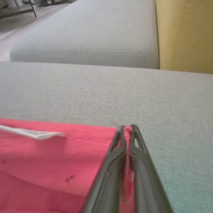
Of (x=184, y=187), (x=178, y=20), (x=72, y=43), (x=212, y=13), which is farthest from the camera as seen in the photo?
(x=72, y=43)

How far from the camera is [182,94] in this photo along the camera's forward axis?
9.55 inches

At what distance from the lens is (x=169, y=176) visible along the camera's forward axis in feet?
0.477

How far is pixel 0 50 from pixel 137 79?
163.8 cm

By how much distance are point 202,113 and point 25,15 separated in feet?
9.530

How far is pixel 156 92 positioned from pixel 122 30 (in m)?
0.389

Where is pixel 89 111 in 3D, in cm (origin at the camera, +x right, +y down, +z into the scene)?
(-2.4, 0.8, 22.7)

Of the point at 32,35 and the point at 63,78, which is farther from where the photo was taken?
the point at 32,35

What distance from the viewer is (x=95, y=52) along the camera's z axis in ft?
1.659

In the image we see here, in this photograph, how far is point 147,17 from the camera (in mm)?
697

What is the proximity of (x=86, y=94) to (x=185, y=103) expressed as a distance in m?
0.166

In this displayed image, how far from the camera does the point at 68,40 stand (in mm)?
541

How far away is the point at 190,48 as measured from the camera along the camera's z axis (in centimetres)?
37.2

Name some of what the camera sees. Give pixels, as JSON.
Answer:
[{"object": "small white tag", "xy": [28, 132]}, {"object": "red cloth", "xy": [25, 156]}]

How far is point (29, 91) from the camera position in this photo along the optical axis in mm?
283

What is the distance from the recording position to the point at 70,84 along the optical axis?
0.290 m

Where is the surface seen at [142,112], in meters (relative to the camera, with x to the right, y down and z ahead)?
(0.054, 0.008, 0.216)

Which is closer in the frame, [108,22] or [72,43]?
[72,43]
